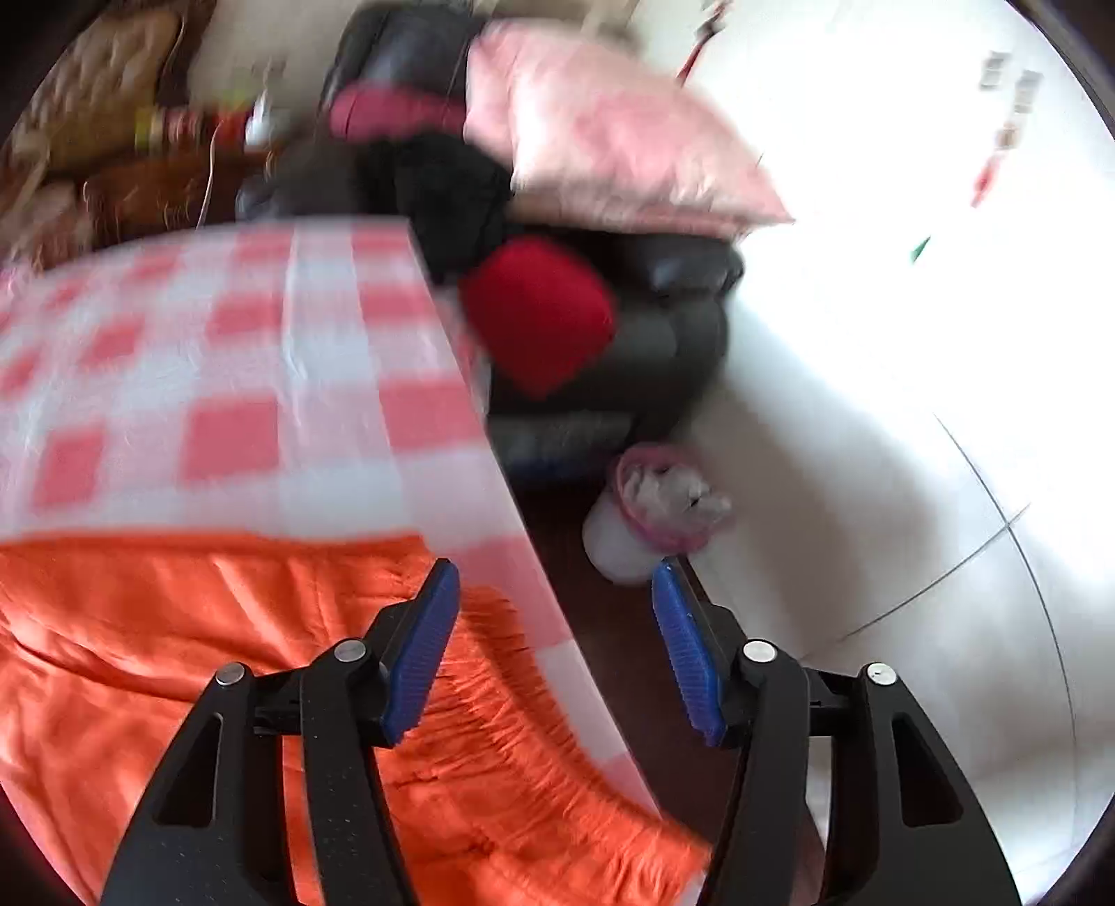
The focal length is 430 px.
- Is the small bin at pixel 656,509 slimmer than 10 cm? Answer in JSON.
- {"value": false}
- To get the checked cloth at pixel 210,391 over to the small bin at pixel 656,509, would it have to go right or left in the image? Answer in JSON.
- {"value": "right"}
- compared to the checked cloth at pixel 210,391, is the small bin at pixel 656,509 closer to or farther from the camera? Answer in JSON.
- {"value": "farther"}
